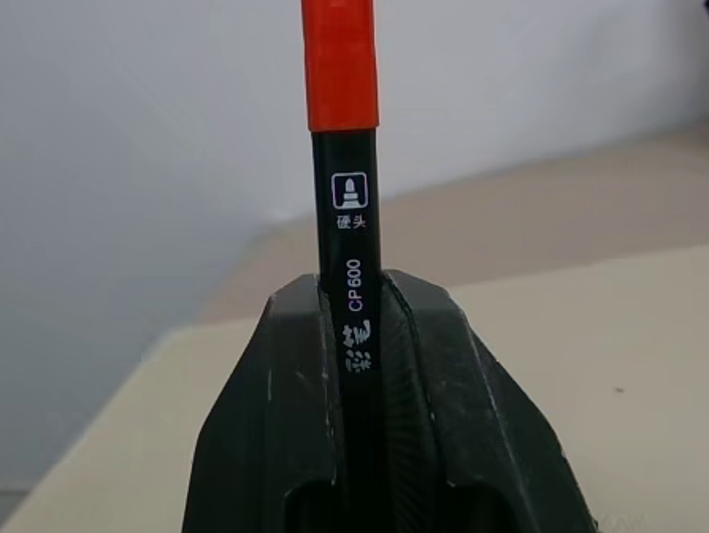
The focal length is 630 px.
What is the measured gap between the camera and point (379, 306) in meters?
0.095

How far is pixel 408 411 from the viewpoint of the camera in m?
0.070

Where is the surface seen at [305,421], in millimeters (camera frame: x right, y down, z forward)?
(-5, 16, 65)

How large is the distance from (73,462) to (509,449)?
0.454 m

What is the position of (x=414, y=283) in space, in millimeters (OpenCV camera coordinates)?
(9, 2, 92)

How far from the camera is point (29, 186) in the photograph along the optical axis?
2.592 feet

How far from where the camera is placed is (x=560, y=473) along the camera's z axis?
0.064 metres

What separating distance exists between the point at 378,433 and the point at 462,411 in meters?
0.028

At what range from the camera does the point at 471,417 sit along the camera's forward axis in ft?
0.218

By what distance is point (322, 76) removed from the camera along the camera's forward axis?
93 mm

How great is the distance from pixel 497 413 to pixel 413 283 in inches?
1.10

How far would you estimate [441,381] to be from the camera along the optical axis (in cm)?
7.0

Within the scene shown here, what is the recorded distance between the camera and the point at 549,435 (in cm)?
6.8

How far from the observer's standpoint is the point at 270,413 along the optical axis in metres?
0.066

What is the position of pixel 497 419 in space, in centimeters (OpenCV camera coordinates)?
(1.5, 1.6, 6.7)
